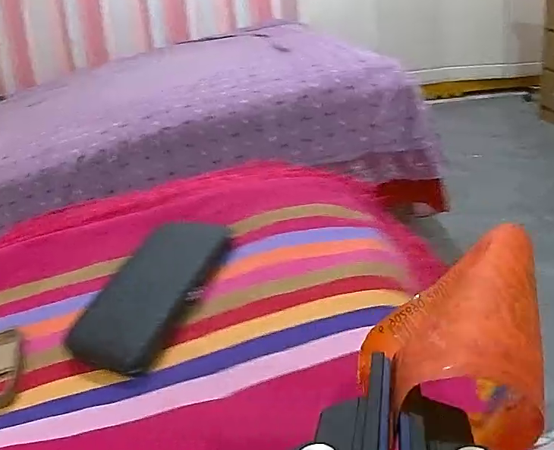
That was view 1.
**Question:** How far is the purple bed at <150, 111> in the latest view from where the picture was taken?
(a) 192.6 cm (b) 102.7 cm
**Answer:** b

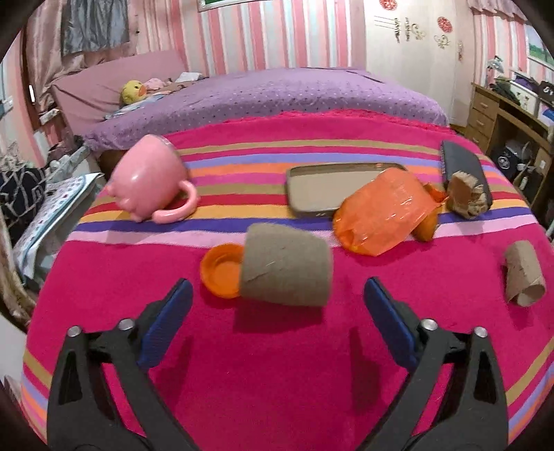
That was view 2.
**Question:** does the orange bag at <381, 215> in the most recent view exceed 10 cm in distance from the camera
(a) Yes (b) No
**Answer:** a

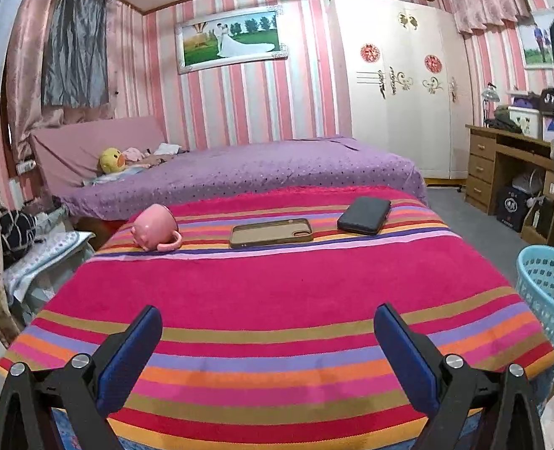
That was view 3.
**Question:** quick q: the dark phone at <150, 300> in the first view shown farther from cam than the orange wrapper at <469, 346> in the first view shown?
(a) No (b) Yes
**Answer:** b

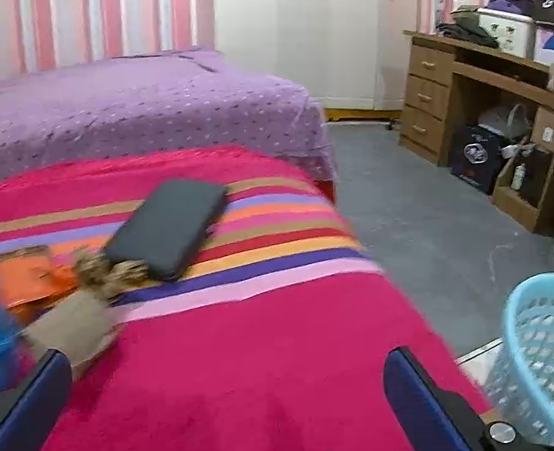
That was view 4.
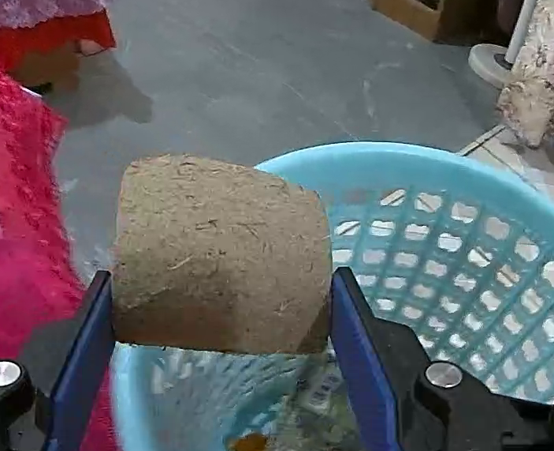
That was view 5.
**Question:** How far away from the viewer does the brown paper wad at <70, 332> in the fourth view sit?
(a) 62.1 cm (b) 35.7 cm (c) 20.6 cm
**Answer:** c

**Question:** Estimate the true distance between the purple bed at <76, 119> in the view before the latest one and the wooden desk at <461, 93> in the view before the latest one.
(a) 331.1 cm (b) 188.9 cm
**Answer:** b

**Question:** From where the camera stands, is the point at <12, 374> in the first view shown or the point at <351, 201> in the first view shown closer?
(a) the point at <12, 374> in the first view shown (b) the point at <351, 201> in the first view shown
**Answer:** a

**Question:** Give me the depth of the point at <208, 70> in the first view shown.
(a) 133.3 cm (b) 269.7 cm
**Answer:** a

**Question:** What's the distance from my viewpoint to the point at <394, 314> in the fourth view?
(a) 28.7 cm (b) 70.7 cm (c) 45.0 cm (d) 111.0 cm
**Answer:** a

